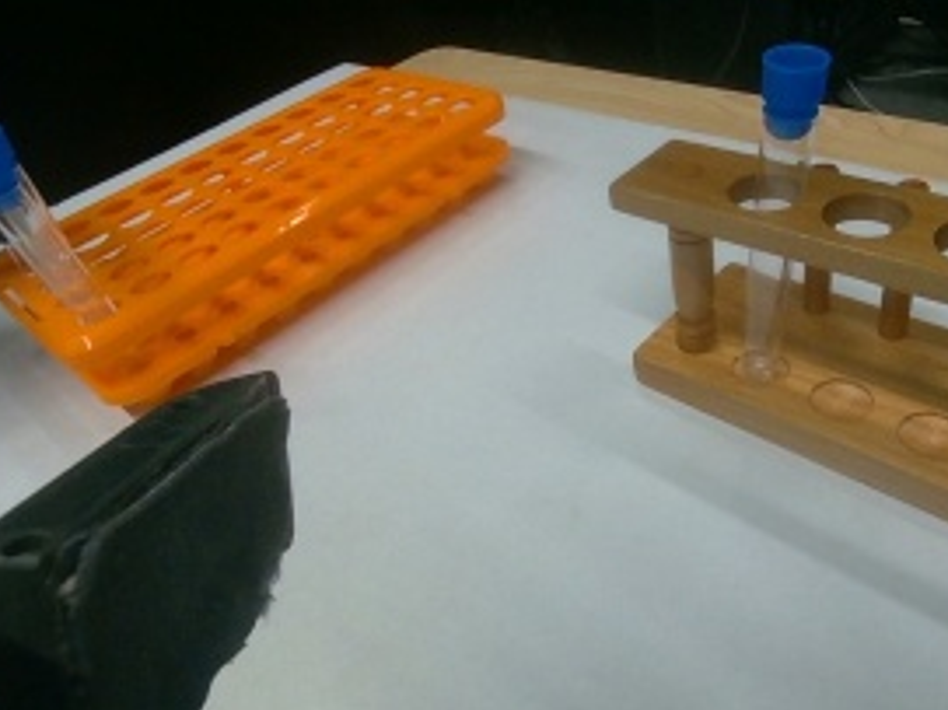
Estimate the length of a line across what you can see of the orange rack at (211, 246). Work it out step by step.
Actual span ≈ 23.6 cm
Edges: (43, 344), (503, 114)
Span in the image = sqrt((503 - 43)^2 + (344 - 114)^2) = 514 px
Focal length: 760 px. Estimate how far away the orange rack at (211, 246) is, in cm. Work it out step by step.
Depth = focal length * actual span / span in the image = 760 * 23.6 / 514 = 34.9 cm
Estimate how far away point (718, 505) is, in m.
0.243
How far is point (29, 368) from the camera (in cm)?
36.8
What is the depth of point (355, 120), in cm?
41.2
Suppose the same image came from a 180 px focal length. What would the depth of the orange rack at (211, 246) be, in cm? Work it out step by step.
Depth = focal length * actual span / span in the image = 180 * 23.6 / 514 = 8.3 cm
